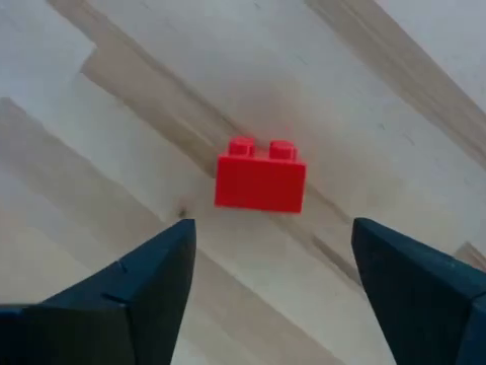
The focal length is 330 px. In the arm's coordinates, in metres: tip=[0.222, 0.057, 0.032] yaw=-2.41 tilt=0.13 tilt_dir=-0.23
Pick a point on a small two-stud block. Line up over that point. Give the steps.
Small two-stud block: at (260, 180)
Where the gripper would land: (283, 222)
Gap right in the picture ≈ -0.009 m
Gap up in the picture ≈ 0.016 m
Picture right, in the arm's axes = (cos(yaw), sin(yaw)) = (cos(-2.41), sin(-2.41)) = (-0.744, -0.668)
Picture up, in the arm's axes = (-sin(yaw), cos(yaw)) = (0.668, -0.744)
Move = gap right · picture right + gap up · picture up = -0.009 · (-0.744, -0.668) + 0.016 · (0.668, -0.744) = (0.017, -0.006) m
New position = tip + move = (0.222, 0.057) + (0.017, -0.006) = (0.239, 0.051) m
Distance to move = √(0.017² + (-0.006)²) = 0.018 m
Lined up before moving (within 0.02 m)? 0.018 < 0.02, so yes
